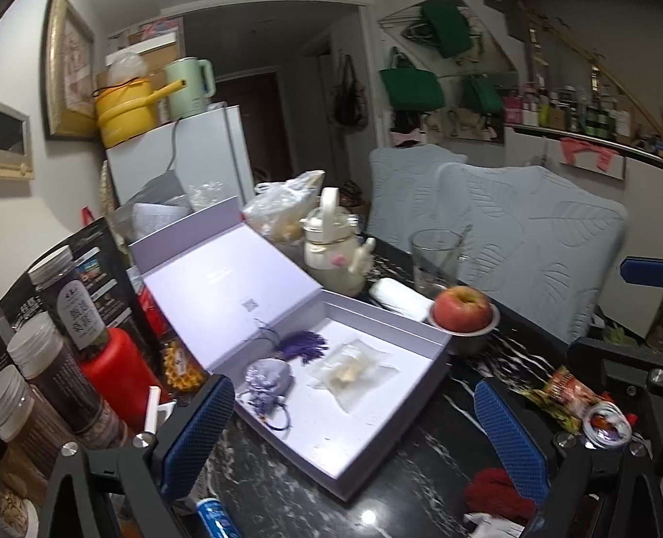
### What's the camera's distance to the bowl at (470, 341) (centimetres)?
33.7

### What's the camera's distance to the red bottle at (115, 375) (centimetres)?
24.3

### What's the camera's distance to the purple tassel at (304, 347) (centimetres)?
42.2

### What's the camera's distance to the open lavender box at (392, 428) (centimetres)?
25.8

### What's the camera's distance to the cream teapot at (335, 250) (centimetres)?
47.5

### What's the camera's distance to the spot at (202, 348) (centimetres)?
36.0

